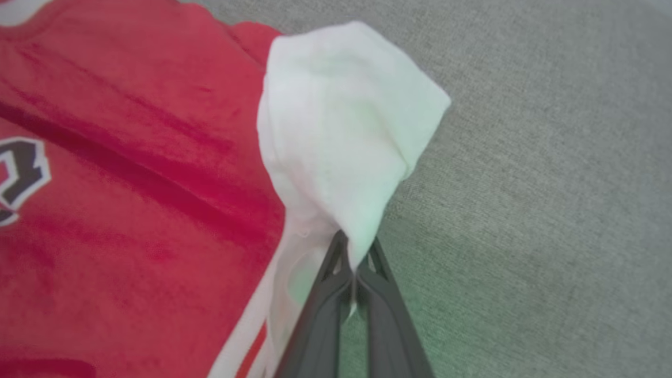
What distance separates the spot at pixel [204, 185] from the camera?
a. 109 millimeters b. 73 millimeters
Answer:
a
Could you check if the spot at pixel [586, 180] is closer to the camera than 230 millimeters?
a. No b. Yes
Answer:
b
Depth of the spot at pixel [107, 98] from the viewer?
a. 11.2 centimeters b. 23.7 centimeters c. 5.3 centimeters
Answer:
a
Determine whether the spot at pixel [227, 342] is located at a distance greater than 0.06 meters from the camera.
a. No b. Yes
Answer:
b
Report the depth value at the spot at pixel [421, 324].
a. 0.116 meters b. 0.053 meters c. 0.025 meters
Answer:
a
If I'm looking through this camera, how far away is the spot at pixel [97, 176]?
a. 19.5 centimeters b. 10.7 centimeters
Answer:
b
